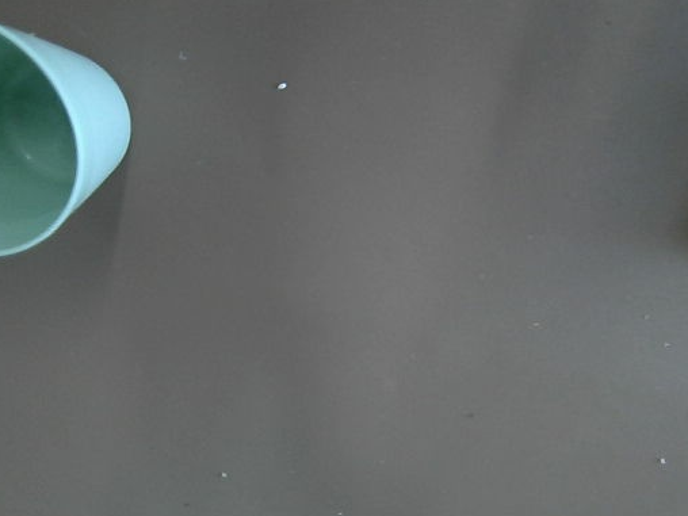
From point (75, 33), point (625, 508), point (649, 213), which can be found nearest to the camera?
point (75, 33)

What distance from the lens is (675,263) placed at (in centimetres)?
29.7

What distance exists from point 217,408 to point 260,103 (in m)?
0.153

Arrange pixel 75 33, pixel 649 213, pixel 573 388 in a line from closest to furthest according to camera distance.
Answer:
pixel 75 33 < pixel 649 213 < pixel 573 388

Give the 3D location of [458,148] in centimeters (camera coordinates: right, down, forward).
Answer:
(5.2, -5.0, 28.2)

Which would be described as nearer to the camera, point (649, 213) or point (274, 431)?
point (649, 213)

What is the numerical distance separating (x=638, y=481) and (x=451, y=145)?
20.8 cm

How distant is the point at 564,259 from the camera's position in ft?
0.974

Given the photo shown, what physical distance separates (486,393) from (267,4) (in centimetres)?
21.1

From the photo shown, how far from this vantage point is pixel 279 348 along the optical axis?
30.9 centimetres

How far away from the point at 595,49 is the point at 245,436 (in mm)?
248

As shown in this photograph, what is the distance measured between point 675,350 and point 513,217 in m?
0.110

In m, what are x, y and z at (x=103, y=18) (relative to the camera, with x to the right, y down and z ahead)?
(-0.102, -0.102, 0.267)

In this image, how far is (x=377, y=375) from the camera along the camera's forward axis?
0.314m

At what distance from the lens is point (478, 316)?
30.5 cm

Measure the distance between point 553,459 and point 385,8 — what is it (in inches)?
9.43

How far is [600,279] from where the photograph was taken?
30.0 cm

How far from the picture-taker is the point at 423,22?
26.8 cm

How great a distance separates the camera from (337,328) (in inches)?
12.06

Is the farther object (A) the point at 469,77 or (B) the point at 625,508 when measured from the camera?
(B) the point at 625,508

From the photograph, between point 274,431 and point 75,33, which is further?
point 274,431

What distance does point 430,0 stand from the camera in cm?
26.5

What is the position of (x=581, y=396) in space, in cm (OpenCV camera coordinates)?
(12.1, 7.0, 31.7)
